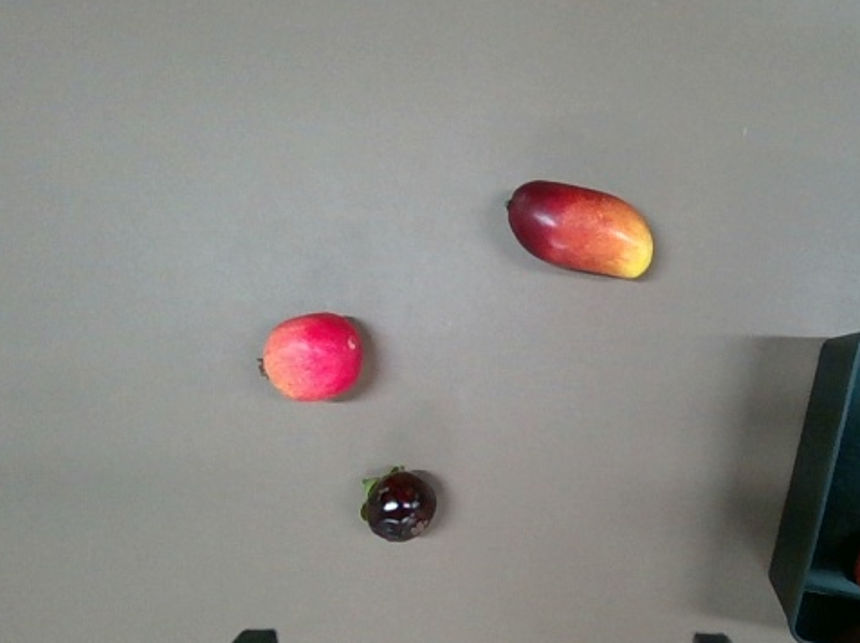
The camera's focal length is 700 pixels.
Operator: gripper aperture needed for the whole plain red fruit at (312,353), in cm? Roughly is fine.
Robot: 8 cm
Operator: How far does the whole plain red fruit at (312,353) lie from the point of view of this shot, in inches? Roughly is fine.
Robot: 22 in
